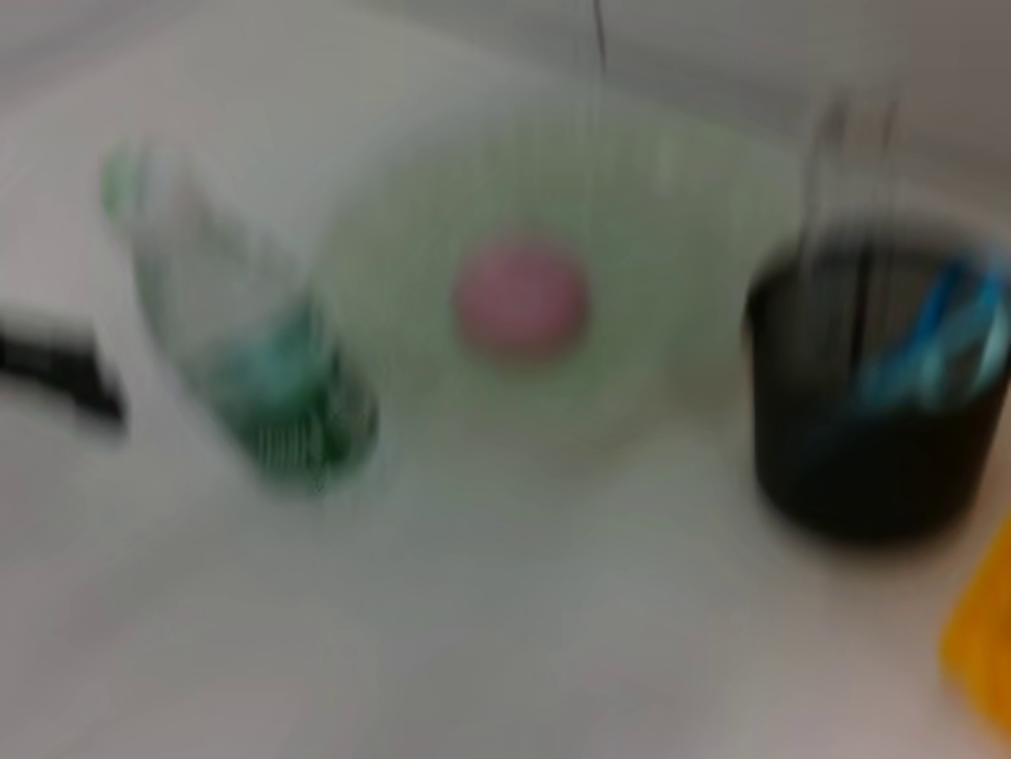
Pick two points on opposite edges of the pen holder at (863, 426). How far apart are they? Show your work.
Real size ≈ 11.2 cm
Edges: (878, 231), (878, 541)
Size in pixels = 541 − 231 = 310 px
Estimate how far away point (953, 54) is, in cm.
46.6
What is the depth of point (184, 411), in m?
0.474
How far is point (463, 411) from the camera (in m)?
0.437
